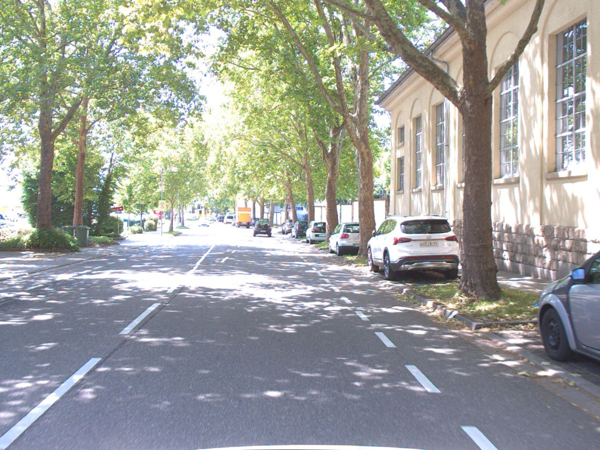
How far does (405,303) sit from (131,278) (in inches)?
297

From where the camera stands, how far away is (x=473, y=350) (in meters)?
7.47

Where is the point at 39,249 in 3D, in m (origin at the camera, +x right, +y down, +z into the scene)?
(-11.43, 1.03, 26.29)

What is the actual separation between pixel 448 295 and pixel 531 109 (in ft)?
21.5

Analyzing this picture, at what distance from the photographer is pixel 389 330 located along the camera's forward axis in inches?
344

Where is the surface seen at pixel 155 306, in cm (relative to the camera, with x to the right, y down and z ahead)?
(-248, 133, 1038)

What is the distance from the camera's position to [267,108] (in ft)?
121

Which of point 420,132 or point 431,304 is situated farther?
point 420,132

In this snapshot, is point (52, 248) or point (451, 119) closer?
point (451, 119)

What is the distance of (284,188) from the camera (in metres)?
62.6

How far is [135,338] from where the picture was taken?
307 inches

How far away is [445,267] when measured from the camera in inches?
631

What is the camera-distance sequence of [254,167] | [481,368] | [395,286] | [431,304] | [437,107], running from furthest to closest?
[254,167] > [437,107] > [395,286] > [431,304] > [481,368]

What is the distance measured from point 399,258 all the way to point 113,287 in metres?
7.22

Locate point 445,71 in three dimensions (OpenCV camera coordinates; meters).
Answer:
(2.78, -2.79, 11.60)

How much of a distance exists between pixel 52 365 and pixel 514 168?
14844mm

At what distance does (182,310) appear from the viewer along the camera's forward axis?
396 inches

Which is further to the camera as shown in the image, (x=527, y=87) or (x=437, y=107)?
(x=437, y=107)

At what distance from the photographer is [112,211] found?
153ft

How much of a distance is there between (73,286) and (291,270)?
6.82m

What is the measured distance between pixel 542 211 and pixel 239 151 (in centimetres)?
3547

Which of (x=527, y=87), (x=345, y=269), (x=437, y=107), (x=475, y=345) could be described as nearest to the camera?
(x=475, y=345)

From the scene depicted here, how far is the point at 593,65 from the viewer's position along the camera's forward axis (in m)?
13.0
